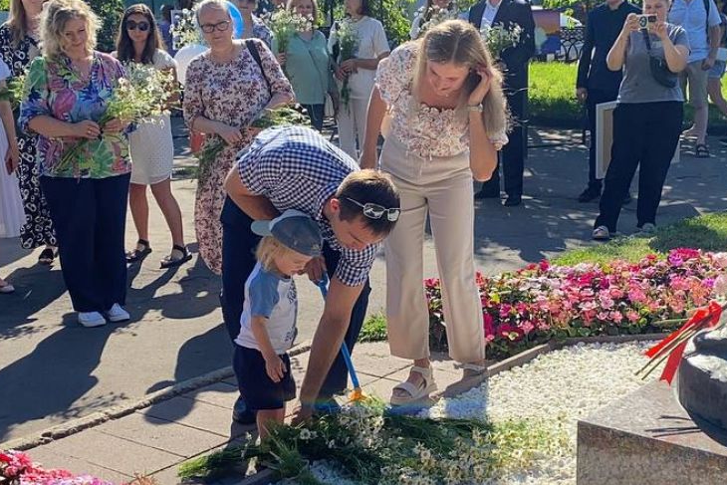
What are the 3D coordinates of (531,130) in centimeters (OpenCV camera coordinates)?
(217, -144, 1627)

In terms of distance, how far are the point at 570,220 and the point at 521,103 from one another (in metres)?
1.40

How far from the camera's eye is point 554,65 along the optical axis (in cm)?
2672

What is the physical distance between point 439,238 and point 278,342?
3.68ft

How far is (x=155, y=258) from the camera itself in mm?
8918

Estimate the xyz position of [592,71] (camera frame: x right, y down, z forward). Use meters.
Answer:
(1.93, -1.45, 10.61)

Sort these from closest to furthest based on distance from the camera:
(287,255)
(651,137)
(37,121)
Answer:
(287,255) < (37,121) < (651,137)

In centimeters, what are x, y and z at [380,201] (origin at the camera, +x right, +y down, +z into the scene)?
(6, -14, 429)

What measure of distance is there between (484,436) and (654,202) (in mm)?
5090

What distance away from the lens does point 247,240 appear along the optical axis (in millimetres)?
5108

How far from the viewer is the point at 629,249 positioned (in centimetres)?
868

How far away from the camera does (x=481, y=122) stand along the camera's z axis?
5.33m

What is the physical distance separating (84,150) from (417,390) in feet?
8.57

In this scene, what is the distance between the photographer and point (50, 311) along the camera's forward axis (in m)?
7.51

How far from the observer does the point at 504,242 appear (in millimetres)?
9282

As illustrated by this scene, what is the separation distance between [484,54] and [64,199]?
2.95 m

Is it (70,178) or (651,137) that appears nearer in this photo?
(70,178)

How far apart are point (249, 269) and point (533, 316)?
1.93 meters

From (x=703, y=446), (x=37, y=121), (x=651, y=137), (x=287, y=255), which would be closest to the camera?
(x=703, y=446)

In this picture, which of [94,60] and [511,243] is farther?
[511,243]

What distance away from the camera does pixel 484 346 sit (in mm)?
5900

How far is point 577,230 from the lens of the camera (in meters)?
9.70

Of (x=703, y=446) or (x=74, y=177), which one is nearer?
(x=703, y=446)
